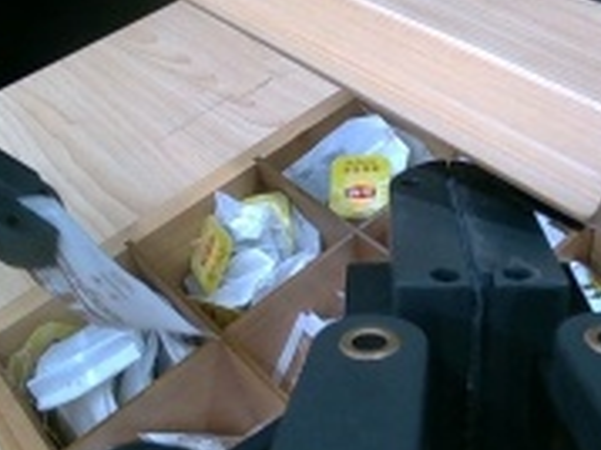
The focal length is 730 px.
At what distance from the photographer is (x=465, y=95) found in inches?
3.20

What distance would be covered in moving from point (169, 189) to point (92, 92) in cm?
13.7

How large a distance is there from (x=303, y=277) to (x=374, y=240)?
0.035m

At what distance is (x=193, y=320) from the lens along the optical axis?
297 millimetres

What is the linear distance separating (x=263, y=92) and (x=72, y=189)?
140 mm

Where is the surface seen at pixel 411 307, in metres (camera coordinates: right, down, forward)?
(0.012, 0.009, 0.078)

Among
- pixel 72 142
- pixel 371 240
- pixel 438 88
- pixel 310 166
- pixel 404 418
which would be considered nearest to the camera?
pixel 404 418

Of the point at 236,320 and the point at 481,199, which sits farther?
the point at 236,320

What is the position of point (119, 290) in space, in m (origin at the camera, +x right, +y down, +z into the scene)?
(-0.053, 0.019, 0.227)

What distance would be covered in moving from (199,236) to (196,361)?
0.250ft

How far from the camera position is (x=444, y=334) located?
7.8 cm

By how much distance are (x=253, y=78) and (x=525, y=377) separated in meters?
0.466

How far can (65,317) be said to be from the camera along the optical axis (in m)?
0.318

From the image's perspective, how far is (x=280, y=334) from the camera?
29.5cm

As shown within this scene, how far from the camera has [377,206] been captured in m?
0.335

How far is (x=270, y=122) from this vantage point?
0.487 metres

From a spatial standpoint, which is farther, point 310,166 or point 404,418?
point 310,166

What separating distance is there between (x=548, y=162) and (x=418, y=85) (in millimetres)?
19

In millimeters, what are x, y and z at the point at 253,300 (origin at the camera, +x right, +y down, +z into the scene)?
(-18, 31, 309)

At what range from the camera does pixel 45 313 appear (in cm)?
31.3

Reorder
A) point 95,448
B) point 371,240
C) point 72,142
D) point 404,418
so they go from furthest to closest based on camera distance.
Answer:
point 72,142, point 371,240, point 95,448, point 404,418

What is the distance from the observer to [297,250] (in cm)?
32.7

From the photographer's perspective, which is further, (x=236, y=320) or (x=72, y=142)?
(x=72, y=142)
